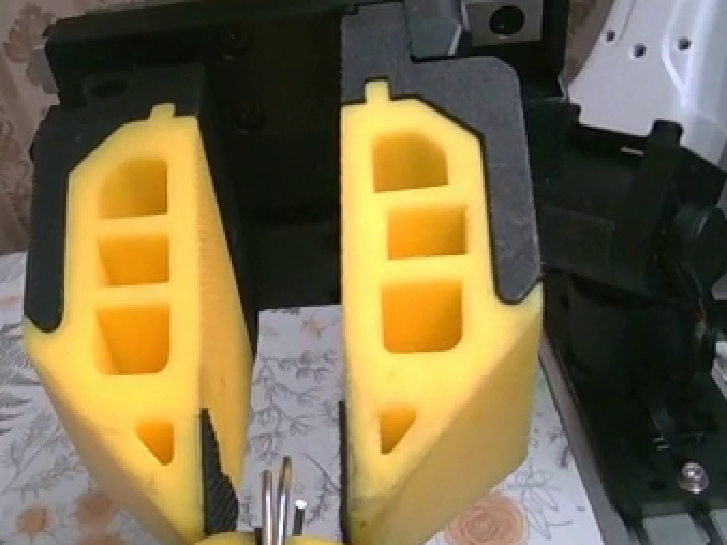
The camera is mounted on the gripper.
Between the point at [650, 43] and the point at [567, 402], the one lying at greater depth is the point at [567, 402].
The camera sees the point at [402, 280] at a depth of 4.3 inches.
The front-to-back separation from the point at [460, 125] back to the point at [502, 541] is 11.3 inches.
